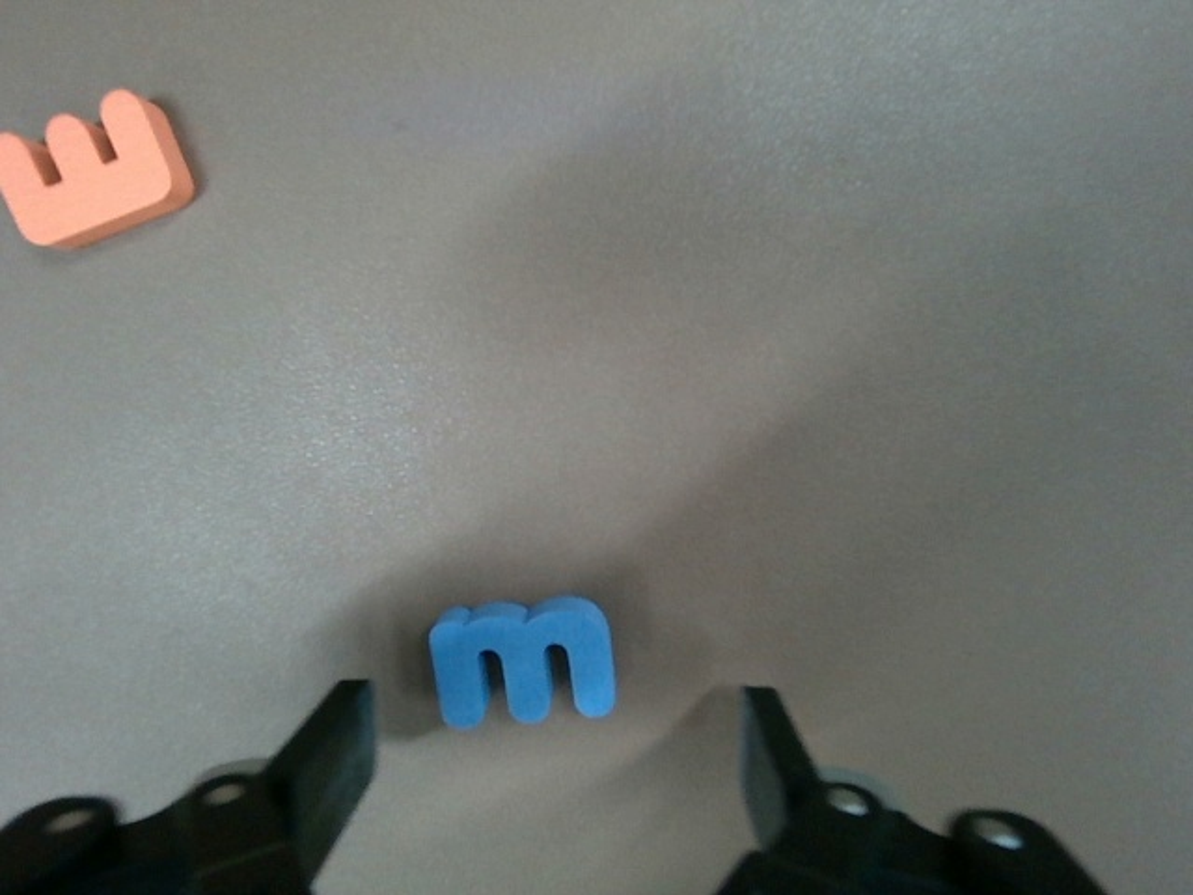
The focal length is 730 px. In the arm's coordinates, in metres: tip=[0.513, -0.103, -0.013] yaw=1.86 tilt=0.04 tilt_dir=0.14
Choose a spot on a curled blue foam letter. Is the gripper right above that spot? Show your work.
Curled blue foam letter: pixel (515, 633)
Where the gripper would land: (556, 728)
Gap right in the image ≈ -0.006 m
Gap up in the image ≈ 0.029 m
Image right, in the arm's axes = (cos(yaw), sin(yaw)) = (cos(1.86), sin(1.86)) = (-0.285, 0.958)
Image up, in the arm's axes = (-sin(yaw), cos(yaw)) = (-0.958, -0.285)
Move = gap right × image right + gap up × image up = -0.006 × (-0.285, 0.958) + 0.029 × (-0.958, -0.285) = (-0.026, -0.014) m
New position = tip + move = (0.513, -0.103) + (-0.026, -0.014) = (0.487, -0.117) m
Distance to move = √((-0.026)² + (-0.014)²) = 0.030 m
Lined up (within 0.02 m)? 0.030 ≥ 0.02, so no
